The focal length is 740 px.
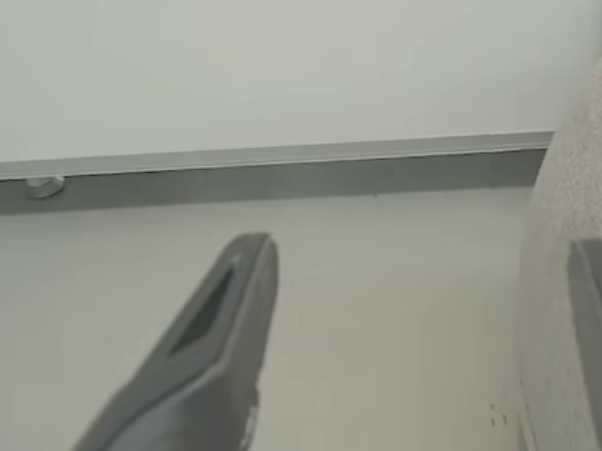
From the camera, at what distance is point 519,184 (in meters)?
0.76

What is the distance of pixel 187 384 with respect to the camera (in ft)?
0.27

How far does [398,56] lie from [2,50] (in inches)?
13.59

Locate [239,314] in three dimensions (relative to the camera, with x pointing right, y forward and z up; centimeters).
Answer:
(-0.7, 9.3, -1.1)

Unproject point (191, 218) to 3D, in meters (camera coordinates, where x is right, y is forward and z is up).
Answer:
(-0.112, 0.793, 0.008)

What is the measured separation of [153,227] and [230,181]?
10.2 centimetres

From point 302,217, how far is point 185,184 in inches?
6.03

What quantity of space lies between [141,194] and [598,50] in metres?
0.50

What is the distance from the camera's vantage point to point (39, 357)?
2.210 ft

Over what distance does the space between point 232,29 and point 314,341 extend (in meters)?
0.28

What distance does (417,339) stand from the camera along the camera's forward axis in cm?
62.2

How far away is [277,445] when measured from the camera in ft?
1.85

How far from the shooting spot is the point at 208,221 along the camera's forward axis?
2.589 ft

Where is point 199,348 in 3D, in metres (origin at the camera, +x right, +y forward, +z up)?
(-0.012, 0.088, -0.014)

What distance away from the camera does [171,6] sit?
0.63 metres

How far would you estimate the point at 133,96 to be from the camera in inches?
27.33

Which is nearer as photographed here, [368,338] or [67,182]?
[368,338]

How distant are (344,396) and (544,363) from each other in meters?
0.28

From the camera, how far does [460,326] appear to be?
0.63 metres
